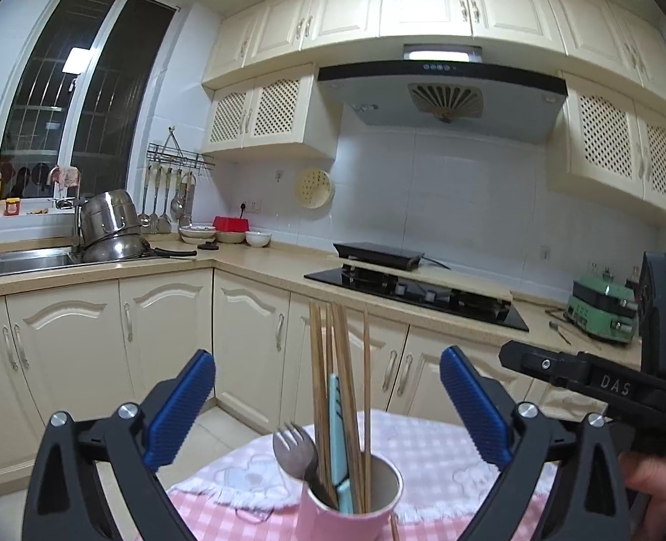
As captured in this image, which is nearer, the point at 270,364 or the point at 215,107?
the point at 270,364

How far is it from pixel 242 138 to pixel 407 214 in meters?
0.93

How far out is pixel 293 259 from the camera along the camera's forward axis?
132.3 centimetres

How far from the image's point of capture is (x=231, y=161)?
65.27 inches

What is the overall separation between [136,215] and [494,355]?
1.41m

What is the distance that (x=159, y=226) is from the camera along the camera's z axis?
4.422ft

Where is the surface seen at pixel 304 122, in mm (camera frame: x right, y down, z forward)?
(-123, -664, 1136)

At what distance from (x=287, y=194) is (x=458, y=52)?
3.897 ft

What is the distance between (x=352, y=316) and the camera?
841 millimetres

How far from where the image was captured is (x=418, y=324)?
0.74 meters

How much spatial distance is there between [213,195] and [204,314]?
90.3cm

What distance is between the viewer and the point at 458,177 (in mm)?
1164

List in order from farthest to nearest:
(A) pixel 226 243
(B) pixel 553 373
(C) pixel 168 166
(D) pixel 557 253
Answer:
(A) pixel 226 243 > (C) pixel 168 166 > (D) pixel 557 253 > (B) pixel 553 373

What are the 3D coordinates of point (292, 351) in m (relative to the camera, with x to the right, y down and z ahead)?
(-0.144, 0.286, 0.963)

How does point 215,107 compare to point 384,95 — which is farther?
point 215,107

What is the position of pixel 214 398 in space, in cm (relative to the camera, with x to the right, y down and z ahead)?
(-59.4, 64.2, 122.4)

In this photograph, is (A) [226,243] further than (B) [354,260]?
Yes

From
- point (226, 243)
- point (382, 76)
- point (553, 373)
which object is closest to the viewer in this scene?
point (553, 373)

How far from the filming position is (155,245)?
1171mm

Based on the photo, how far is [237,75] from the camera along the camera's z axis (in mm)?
1232

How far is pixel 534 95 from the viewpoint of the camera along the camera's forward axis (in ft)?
1.95

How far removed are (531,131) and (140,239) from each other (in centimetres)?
167.3

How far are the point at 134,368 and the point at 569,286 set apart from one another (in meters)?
1.85
